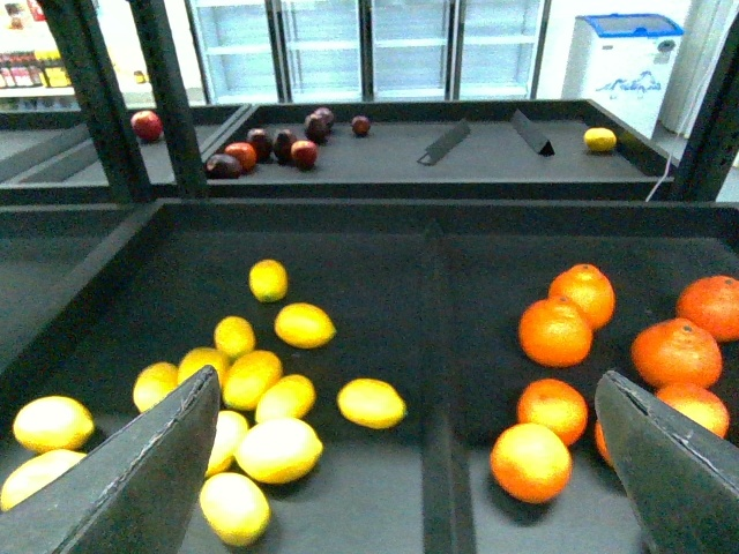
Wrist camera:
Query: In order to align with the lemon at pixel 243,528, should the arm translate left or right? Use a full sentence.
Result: Compared with the jaws, the lemon at pixel 243,528 is off to the left.
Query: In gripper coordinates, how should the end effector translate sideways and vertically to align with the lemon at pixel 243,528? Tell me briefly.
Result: Shift 4.8 inches to the left and 12.7 inches down.
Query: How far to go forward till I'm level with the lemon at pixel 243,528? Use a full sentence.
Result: Along the gripper's pointing direction, the lemon at pixel 243,528 lies ahead of the fingertips by 6.5 inches.
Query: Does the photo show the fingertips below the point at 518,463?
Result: No.
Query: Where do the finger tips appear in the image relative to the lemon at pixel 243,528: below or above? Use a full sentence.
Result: The finger tips appear above the lemon at pixel 243,528 in the image.
